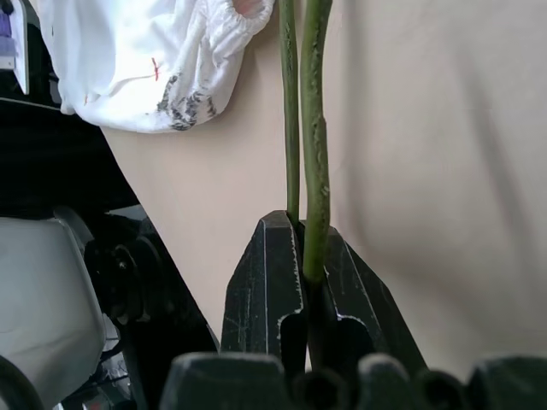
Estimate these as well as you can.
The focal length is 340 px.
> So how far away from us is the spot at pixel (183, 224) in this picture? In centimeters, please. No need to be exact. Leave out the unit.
21
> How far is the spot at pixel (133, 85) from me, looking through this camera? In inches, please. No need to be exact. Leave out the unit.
7
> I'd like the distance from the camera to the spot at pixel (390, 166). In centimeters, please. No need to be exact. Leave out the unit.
11
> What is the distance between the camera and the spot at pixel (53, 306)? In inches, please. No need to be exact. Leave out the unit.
10
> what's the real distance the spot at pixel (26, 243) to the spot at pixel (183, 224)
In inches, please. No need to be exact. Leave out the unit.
6
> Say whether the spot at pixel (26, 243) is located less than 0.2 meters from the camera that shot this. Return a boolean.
False
